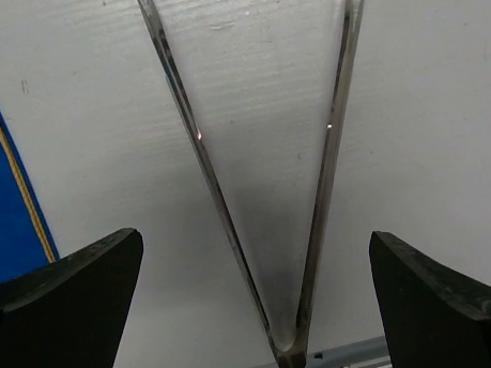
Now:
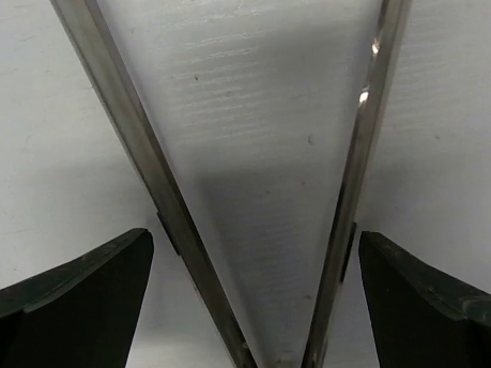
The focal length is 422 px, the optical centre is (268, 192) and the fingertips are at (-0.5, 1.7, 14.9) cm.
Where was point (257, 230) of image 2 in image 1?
[266, 216]
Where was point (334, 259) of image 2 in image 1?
[316, 234]
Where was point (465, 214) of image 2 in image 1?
[393, 202]
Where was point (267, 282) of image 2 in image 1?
[272, 253]
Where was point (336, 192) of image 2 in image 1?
[314, 189]
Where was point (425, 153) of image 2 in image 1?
[365, 163]
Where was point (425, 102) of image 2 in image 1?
[363, 132]
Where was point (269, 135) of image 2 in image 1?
[274, 154]
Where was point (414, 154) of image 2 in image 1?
[359, 164]
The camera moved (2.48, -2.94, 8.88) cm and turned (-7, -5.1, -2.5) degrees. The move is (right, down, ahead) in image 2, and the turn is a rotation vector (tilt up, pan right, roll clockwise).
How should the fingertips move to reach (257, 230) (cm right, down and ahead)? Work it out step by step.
In image 1: (266, 216)
Lens distortion: small
With the camera's turn undone = (266, 216) rotated by (7, 5.1, 2.5) degrees = (304, 165)
Shift in y = 165 − 230 = -65 px
Pixels from centre = 165 − 192 = -27 px
Depth = (focal length × move down − pixels from centre × move ahead) / shift = (422 × (-2.94) − (-27) × 8.88) / (-65) = (-1240.68 − (-239.76)) / (-65) = -1000.92 / (-65) = 15.4 cm
Right of the camera = (x − centre x) × depth / focal length = (257 − 268) × 15.4 / 422 = -0.4 cm
Down from the camera = (y − centre y) × depth / focal length = (230 − 192) × 15.4 / 422 = 1.4 cm
Offset = (right, down, depth) − fingertips = (-0.4, 1.4, 15.4) − (-0.5, 1.7, 14.9) = (0.1, -0.3, 0.5) cm
Is that point where the fingertips would close? maybe
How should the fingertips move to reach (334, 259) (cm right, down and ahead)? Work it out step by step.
In image 1: (316, 234)
Lens distortion: small
With the camera's turn undone = (316, 234) rotated by (7, 5.1, 2.5) degrees = (353, 185)
Shift in y = 185 − 259 = -74 px
Pixels from centre = 185 − 192 = -7 px
Depth = (focal length × move down − pixels from centre × move ahead) / shift = (422 × (-2.94) − (-7) × 8.88) / (-74) = (-1240.68 − (-62.16)) / (-74) = -1178.52 / (-74) = 15.9 cm
Right of the camera = (x − centre x) × depth / focal length = (334 − 268) × 15.9 / 422 = 2.5 cm
Down from the camera = (y − centre y) × depth / focal length = (259 − 192) × 15.9 / 422 = 2.5 cm
Offset = (right, down, depth) − fingertips = (2.5, 2.5, 15.9) − (-0.5, 1.7, 14.9) = (3.0, 0.8, 1.0) cm
Is that point where the fingertips would close? maybe
